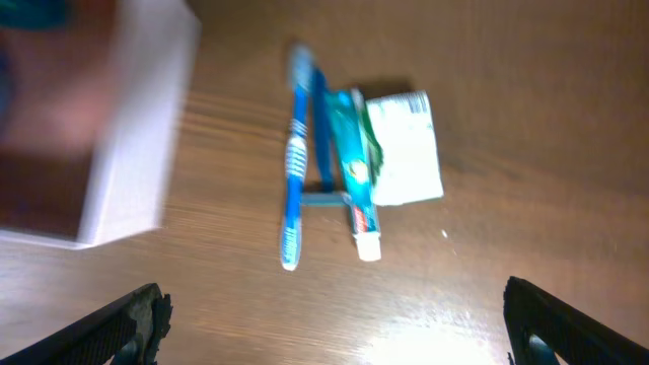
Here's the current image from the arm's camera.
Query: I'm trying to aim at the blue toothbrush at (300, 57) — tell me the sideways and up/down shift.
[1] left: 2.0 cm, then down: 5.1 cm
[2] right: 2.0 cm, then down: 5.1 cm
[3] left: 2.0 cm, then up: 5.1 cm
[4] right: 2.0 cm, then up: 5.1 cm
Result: 3
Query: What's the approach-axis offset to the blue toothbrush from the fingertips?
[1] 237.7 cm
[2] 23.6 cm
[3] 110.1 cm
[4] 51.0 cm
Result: 2
